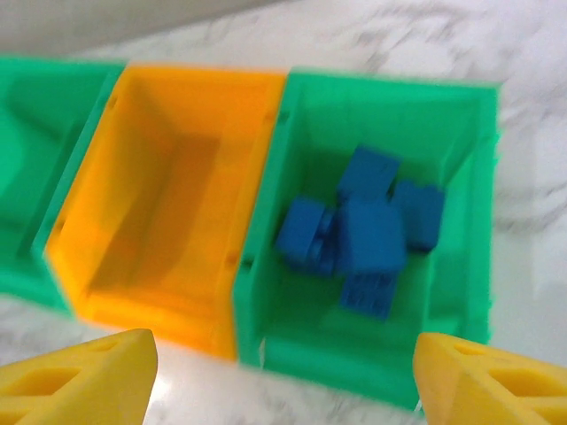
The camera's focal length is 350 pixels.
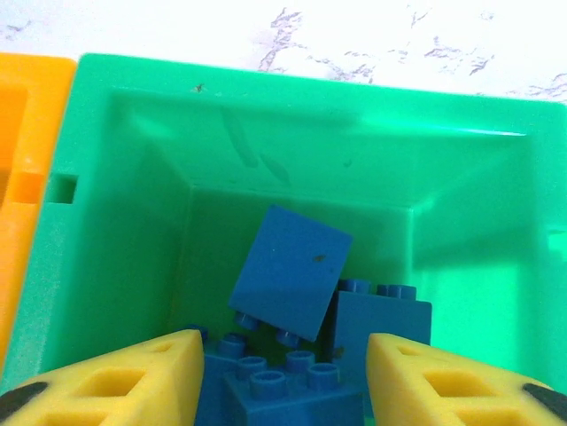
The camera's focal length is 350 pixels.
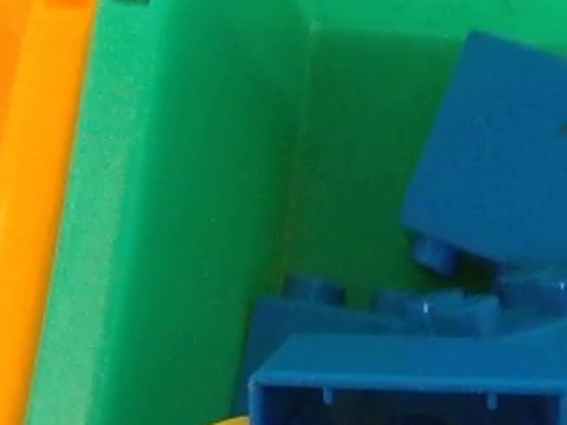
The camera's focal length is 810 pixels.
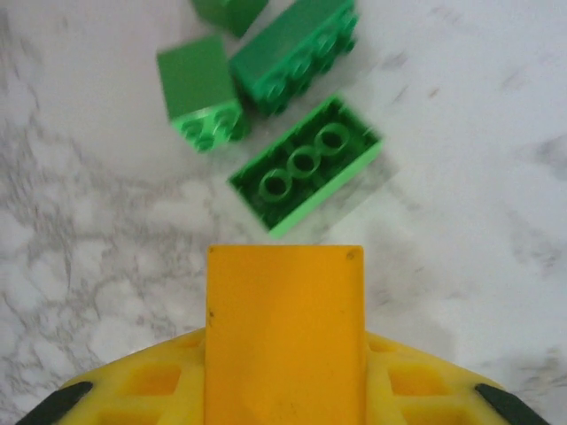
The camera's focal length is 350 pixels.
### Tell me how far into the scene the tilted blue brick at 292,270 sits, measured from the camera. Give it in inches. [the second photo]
The camera is 4.6 inches from the tilted blue brick at 292,270.

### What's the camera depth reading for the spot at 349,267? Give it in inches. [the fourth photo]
It's about 2.7 inches away.

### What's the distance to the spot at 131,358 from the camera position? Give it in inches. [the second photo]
Looks like 2.9 inches.

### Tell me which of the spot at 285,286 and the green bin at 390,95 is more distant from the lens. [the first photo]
My answer is the spot at 285,286.

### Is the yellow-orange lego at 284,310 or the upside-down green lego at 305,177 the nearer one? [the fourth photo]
The yellow-orange lego is in front.

